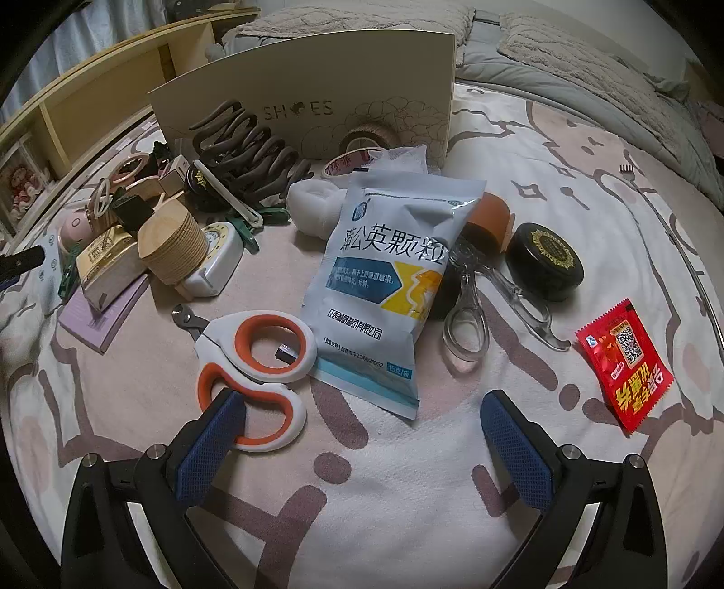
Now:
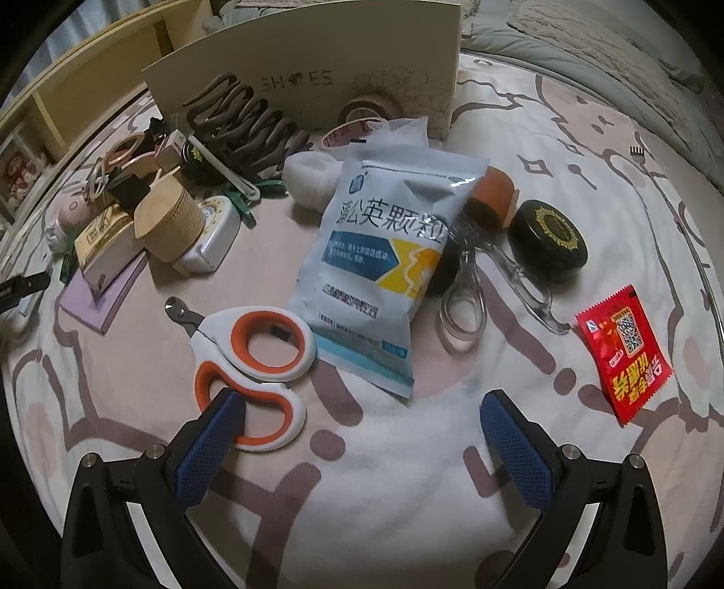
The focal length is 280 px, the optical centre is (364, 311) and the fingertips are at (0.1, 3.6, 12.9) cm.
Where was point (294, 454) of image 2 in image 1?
[296, 475]
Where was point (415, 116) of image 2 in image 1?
[413, 145]
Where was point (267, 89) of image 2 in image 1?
[270, 118]
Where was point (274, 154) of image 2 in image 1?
[277, 183]
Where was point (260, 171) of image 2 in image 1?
[262, 199]
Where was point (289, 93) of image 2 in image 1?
[291, 122]
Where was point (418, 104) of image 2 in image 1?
[416, 133]
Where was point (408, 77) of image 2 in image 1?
[406, 106]
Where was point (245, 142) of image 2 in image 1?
[248, 169]
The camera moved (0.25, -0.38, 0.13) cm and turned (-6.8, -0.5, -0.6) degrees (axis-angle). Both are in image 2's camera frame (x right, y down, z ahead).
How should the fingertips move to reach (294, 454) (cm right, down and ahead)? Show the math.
In image 1: (296, 475)
Lens distortion: too large to triangulate
Estimated depth ≈ 9.1 cm
Right of the camera ≈ -2.6 cm
Down from the camera ≈ 5.2 cm
Offset = (right, down, depth) − fingertips = (-2.6, 5.2, 9.1) − (0.1, 3.6, 12.9) = (-2.7, 1.6, -3.8) cm
Would the fingertips close on that exact spot? maybe
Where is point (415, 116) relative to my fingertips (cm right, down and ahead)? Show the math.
In image 1: (413, 145)
Lens distortion: too large to triangulate
Estimated depth ≈ 16.9 cm
Right of the camera ≈ 3.7 cm
Down from the camera ≈ -14.5 cm
Offset = (right, down, depth) − fingertips = (3.7, -14.5, 16.9) − (0.1, 3.6, 12.9) = (3.6, -18.1, 4.0) cm
Would the fingertips close on that exact spot? no
